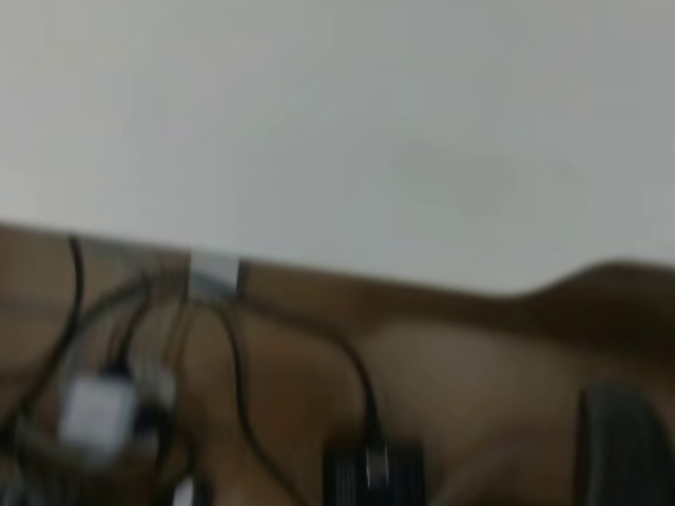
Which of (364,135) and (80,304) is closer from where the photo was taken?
(364,135)

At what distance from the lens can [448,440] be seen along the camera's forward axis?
1.199 m

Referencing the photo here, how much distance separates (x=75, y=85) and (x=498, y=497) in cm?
89.0

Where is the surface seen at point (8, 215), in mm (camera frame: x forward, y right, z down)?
(452, -149, -17)

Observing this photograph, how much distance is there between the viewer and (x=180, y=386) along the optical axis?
4.056 ft

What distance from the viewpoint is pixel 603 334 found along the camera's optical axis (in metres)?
1.187

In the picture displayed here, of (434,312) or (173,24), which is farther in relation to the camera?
(434,312)

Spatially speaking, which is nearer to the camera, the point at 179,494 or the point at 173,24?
the point at 173,24

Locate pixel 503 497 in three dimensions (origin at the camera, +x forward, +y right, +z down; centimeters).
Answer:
(119.1, 20.6, 30.3)

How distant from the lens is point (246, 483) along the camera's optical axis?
4.004 feet

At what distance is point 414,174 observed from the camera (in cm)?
44.3

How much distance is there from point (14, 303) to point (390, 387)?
1.657ft

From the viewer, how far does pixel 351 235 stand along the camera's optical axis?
0.443 metres

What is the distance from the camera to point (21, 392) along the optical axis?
1281 mm

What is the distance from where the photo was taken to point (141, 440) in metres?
1.237

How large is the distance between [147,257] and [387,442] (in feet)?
1.274

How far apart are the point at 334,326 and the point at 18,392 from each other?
41.8 centimetres

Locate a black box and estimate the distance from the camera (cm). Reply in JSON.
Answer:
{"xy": [371, 497], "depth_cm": 117.6}
